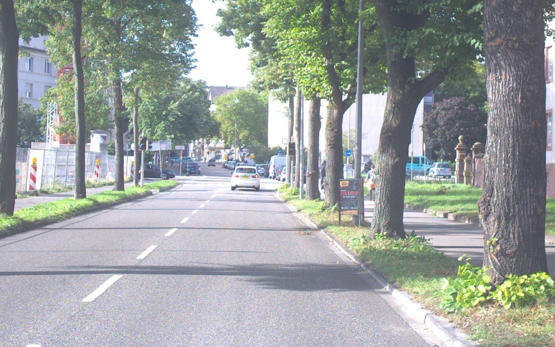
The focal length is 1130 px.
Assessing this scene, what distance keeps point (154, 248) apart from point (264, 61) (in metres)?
46.4

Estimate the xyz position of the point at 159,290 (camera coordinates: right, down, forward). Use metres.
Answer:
(-1.47, 1.44, 14.02)

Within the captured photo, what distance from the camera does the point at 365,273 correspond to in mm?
16880

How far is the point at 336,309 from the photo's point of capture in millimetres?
12534

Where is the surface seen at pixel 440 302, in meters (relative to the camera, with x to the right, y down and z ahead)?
(1.67, 1.32, 11.60)

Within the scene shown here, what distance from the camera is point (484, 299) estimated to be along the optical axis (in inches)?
418

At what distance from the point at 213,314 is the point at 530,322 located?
340 centimetres

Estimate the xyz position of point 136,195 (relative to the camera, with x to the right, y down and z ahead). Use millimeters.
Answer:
(-6198, 950, 49487)

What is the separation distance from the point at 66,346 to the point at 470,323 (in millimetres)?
3620

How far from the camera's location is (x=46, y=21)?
37.2 m

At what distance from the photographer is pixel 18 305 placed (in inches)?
489

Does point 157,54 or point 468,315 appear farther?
point 157,54

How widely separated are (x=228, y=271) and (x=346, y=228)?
11120 millimetres

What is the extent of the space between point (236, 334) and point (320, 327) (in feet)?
3.46

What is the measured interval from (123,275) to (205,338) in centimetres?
596

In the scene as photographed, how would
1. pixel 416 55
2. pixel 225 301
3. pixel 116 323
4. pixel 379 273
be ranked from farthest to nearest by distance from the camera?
1. pixel 416 55
2. pixel 379 273
3. pixel 225 301
4. pixel 116 323

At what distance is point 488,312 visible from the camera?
10.5 m

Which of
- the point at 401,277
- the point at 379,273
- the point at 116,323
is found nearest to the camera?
the point at 116,323

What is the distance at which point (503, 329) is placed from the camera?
9893 mm

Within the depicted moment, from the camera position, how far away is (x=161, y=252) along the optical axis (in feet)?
65.9

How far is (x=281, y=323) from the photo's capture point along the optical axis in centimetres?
1128

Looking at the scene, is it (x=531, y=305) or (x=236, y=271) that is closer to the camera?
(x=531, y=305)
